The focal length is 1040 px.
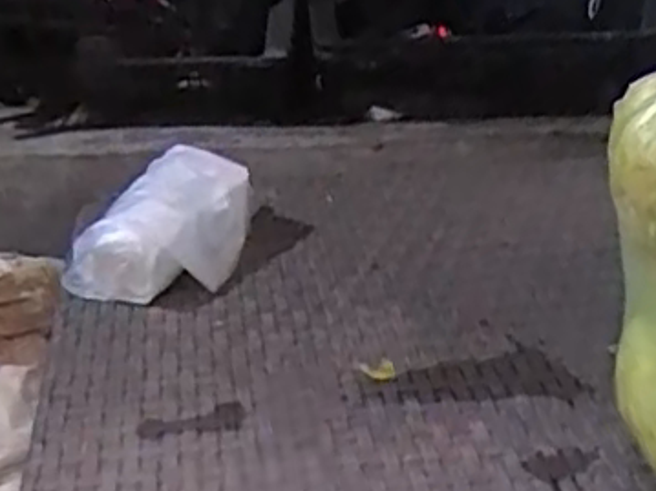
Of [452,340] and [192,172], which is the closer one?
[452,340]

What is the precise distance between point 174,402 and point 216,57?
1.02 metres

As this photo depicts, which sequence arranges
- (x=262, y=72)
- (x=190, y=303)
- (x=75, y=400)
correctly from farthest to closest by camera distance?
1. (x=262, y=72)
2. (x=190, y=303)
3. (x=75, y=400)

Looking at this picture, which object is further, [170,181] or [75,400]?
[170,181]

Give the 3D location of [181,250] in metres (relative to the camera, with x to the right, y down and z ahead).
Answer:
(-0.092, 0.003, 0.647)

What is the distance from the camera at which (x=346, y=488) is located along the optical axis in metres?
0.49

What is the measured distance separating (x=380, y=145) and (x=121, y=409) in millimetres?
1035

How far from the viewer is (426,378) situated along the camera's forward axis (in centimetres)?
57.2

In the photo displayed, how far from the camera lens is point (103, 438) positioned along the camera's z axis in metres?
0.53

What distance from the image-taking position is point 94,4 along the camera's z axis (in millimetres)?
1475

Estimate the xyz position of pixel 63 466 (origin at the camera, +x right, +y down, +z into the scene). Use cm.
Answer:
(-13.0, 10.8, 50.8)

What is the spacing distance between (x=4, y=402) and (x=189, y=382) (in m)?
0.80

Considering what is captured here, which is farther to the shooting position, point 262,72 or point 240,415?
point 262,72

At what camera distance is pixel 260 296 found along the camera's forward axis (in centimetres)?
64.6

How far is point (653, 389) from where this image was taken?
431 mm

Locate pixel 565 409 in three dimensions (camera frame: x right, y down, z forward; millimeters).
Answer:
(124, 86, 548)

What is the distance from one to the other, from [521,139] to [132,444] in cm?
114.7

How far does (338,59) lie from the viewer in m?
1.49

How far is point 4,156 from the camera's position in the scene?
1.52 m

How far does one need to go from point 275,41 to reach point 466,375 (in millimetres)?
953

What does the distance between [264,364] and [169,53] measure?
3.369 ft

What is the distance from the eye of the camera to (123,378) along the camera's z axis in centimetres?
57.8

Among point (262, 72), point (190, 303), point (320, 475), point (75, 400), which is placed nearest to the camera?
point (320, 475)
